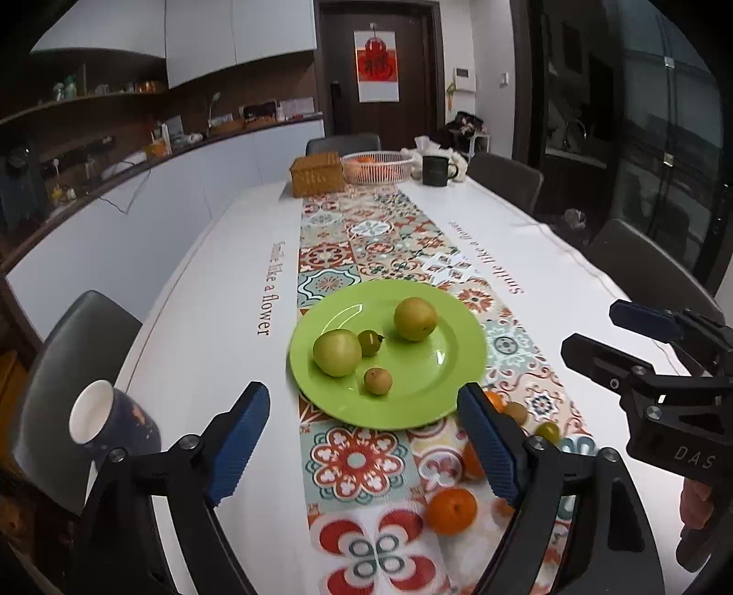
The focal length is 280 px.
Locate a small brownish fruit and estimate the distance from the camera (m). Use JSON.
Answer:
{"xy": [377, 381], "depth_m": 0.257}

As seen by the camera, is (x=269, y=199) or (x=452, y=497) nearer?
(x=452, y=497)

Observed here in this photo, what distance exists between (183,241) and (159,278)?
33.3cm

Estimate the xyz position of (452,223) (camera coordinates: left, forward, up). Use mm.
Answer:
(-200, 589, 198)

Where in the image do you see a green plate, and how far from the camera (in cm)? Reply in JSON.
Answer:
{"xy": [425, 398], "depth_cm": 25.4}

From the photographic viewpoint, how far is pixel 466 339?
0.303 metres

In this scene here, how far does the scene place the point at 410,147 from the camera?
2110mm

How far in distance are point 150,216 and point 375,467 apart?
1374 millimetres

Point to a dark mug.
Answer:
(114, 425)

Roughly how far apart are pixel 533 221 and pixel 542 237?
96mm

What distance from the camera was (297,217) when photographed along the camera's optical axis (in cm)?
66.8

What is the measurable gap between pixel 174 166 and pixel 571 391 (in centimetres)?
182.1

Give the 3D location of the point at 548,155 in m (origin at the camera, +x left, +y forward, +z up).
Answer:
(-1.334, 1.473, 1.121)

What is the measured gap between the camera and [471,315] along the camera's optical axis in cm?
32.6

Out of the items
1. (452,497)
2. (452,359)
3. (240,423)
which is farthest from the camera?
(452,359)

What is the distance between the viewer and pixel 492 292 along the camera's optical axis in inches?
15.46

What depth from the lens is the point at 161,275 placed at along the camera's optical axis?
3.524ft

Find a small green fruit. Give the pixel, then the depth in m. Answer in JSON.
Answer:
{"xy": [370, 342], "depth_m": 0.297}

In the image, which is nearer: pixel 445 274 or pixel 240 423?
pixel 240 423

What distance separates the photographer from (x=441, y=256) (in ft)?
1.559

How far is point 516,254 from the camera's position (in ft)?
1.560
